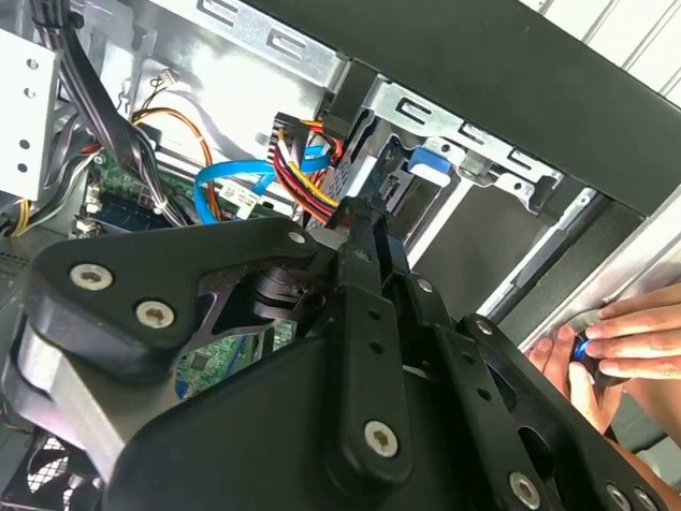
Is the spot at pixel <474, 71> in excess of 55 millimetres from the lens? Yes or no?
yes
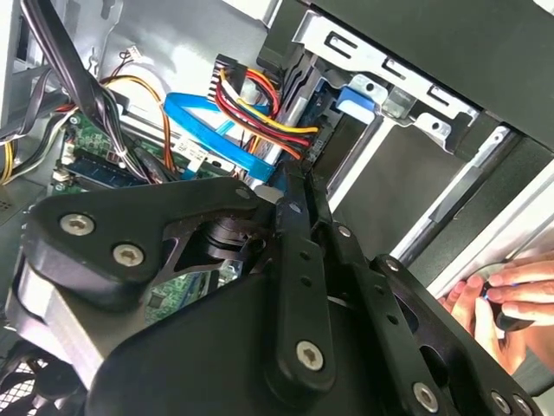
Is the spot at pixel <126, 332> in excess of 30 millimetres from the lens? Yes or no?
yes
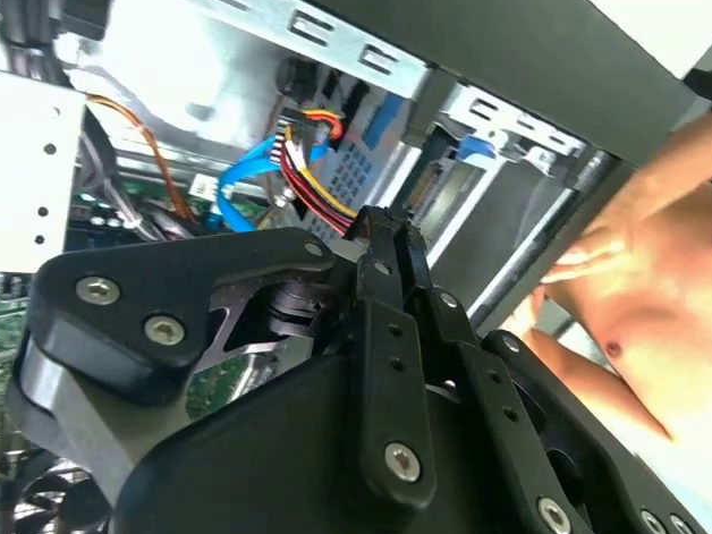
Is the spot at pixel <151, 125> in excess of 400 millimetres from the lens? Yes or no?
no
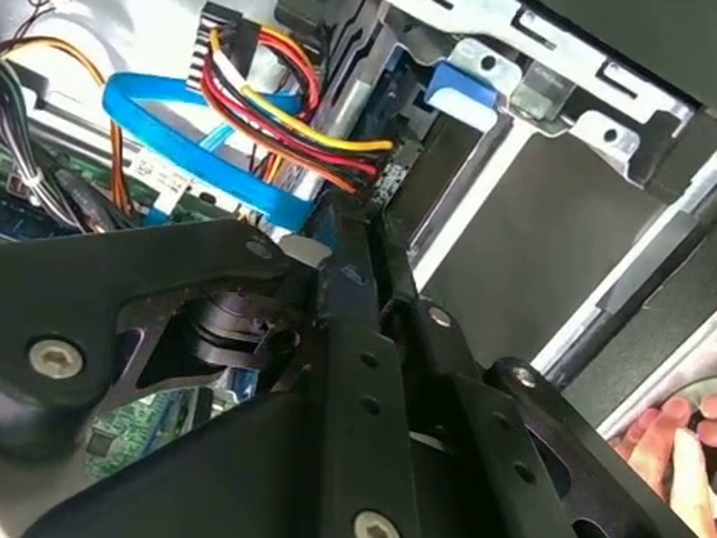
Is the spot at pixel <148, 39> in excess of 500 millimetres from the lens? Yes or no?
no
